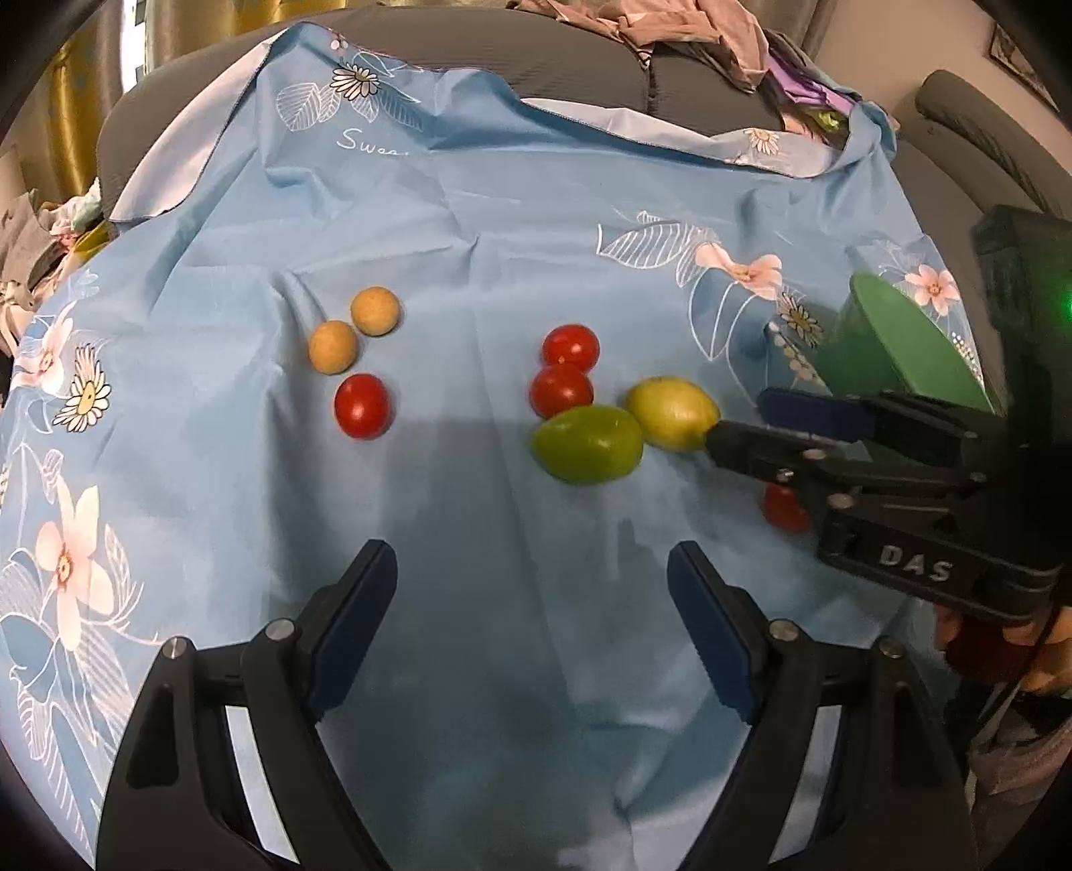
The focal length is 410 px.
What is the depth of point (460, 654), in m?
0.131
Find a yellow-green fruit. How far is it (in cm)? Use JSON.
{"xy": [671, 409], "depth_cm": 17.8}
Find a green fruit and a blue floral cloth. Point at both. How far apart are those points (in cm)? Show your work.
Green fruit: at (589, 443), depth ≈ 16.1 cm
Blue floral cloth: at (530, 712), depth ≈ 12.3 cm
Gap across the image ≈ 9.9 cm
Depth gap = 16.1 - 12.3 = 3.8 cm
Straight-line distance = √(gap across the image² + depth gap²) = √(9.9² + 3.8²) = 10.6 cm
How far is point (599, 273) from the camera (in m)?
0.250
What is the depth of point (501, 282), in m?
0.232
